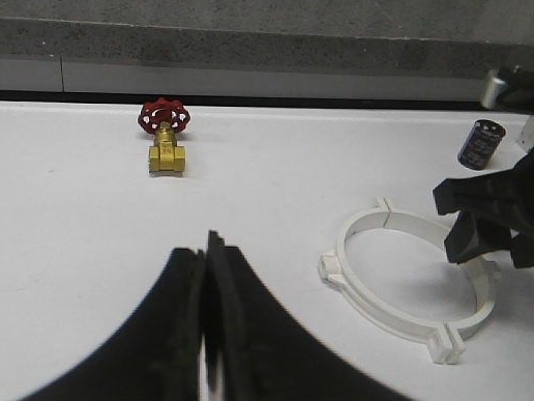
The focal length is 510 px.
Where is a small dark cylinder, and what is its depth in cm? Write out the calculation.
Location: (482, 142)
Opposite edges: (468, 168), (493, 121)
Apparent span = √((493 - 468)² + (168 - 121)²) = 53 px
Actual span ≈ 5.4 cm
Depth = focal length · actual span / apparent span = 510 · 5.4 / 53 = 52.0 cm
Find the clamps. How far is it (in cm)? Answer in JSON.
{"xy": [380, 306], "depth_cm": 37.4}
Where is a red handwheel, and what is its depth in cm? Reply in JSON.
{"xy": [165, 112], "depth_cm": 50.6}
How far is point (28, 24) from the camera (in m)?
0.500
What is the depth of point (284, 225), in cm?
45.2
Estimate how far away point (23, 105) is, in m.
0.555
